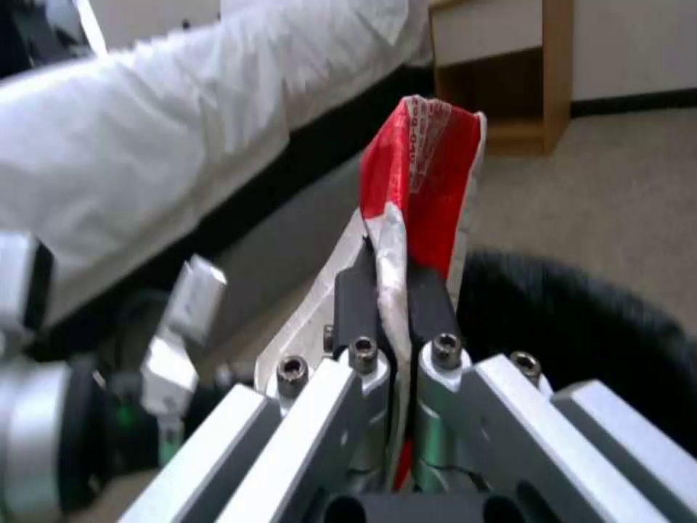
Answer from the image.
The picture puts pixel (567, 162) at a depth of 45.1 inches.
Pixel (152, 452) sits 8.7 inches from the camera.
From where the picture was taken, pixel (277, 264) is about 39.0 inches away.
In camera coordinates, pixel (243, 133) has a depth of 31.5 inches.
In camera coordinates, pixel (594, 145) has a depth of 46.4 inches.
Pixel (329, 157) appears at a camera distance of 42.0 inches.
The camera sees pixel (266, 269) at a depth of 38.3 inches.
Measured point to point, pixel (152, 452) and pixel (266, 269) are 30.0 inches apart.
